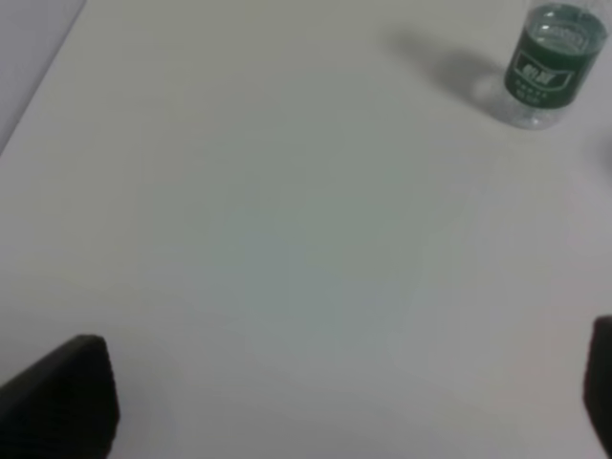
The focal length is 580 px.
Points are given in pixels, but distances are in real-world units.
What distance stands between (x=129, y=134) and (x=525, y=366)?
0.32m

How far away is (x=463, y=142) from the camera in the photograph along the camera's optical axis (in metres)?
0.46

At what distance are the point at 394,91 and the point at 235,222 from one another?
7.28 inches

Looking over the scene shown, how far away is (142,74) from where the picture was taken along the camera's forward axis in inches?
19.45

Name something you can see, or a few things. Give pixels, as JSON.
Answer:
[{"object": "bottle", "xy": [550, 62]}]

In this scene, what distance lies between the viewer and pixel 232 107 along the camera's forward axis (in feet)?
1.55

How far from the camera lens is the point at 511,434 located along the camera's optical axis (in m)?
0.32

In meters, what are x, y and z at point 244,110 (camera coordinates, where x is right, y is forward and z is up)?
(-0.049, 0.470, 0.093)

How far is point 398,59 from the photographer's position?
20.10 inches

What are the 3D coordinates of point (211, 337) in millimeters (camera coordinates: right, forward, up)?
(-57, 355, -68)

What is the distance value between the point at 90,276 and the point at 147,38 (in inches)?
9.66

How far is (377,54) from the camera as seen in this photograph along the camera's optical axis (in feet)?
1.69

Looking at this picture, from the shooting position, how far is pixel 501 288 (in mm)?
376

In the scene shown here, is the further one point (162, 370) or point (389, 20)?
point (389, 20)

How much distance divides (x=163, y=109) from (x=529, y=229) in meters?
0.29

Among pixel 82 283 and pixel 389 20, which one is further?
pixel 389 20

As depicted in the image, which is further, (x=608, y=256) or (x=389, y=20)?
(x=389, y=20)

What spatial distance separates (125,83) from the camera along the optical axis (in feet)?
1.59
